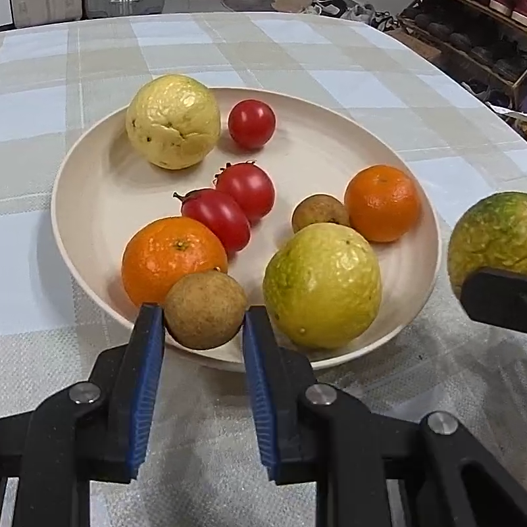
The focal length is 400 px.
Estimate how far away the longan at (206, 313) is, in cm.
13.0
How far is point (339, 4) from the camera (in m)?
2.254
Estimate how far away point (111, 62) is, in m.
0.400
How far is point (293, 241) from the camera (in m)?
0.170
